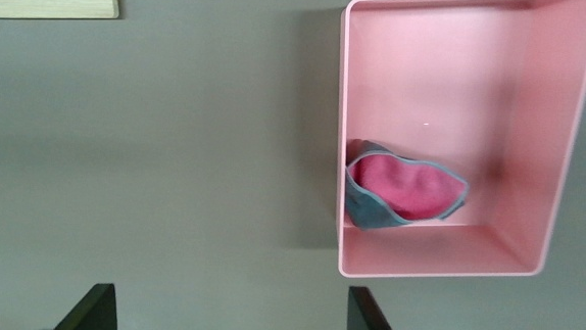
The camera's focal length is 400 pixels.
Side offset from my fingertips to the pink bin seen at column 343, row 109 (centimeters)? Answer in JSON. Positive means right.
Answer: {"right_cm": 9.9}
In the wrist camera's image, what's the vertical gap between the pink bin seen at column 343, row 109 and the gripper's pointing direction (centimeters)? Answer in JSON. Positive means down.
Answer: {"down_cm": -7.4}
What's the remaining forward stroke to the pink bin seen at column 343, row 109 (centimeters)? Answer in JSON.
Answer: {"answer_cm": 26.0}
